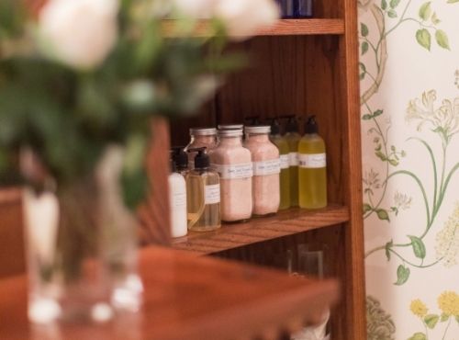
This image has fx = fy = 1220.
Of the wooden shelf seen at (278, 28) and the clear glass vase seen at (82, 249), the camera is farther from the wooden shelf.
By my estimate, the tall white bottle seen at (177, 203) is 7.7 ft from the camera.
Checking the point at (63, 243) against the olive green bottle seen at (312, 167), the one with less depth is the point at (63, 243).
The distance from the camera to the point at (411, 158) is 8.3 ft.
In camera coordinates, the point at (257, 169) has a depth of 8.2 ft.
The estimated distance from the clear glass vase seen at (82, 249) to the tall white bottle seen at (177, 203) is 2.9 ft.
